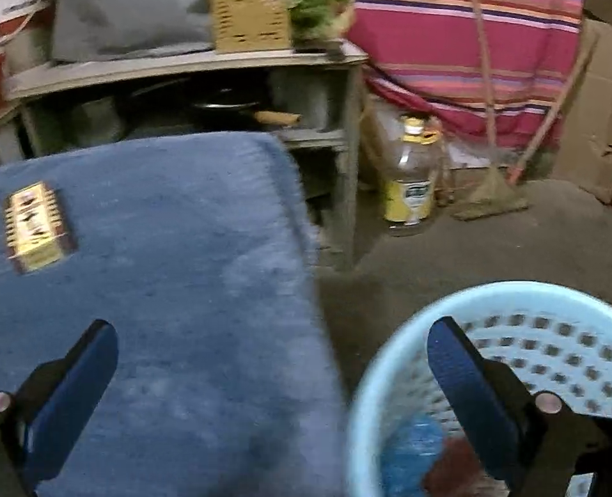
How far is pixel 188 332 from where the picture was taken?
0.236 m

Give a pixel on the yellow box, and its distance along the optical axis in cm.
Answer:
(38,226), 29.6 cm

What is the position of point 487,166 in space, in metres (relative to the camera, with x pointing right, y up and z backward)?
(0.666, 0.280, -1.305)

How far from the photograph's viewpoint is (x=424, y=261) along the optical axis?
1.061 meters

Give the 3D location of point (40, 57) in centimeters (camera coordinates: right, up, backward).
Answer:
(-71.2, 50.3, -79.1)

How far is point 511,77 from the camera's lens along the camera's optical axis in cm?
115.3

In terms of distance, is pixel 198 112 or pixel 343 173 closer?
pixel 198 112

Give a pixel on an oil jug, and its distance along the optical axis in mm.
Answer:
[409,184], 1052 mm

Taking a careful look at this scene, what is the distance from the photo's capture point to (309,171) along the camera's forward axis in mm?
1044

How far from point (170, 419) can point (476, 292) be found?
21.1cm

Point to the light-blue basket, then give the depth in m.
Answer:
(525, 318), 0.272 m

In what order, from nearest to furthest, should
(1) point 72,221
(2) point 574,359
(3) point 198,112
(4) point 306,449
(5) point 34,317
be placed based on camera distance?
1. (4) point 306,449
2. (5) point 34,317
3. (2) point 574,359
4. (1) point 72,221
5. (3) point 198,112

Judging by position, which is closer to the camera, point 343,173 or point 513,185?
point 343,173

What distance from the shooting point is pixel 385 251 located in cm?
109.1

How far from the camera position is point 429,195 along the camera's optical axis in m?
1.086

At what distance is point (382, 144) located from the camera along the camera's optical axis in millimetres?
1117

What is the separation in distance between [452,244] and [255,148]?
0.829m

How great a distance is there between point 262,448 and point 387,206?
0.996 metres

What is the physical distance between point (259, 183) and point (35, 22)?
904 mm

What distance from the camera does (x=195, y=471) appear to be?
167 millimetres
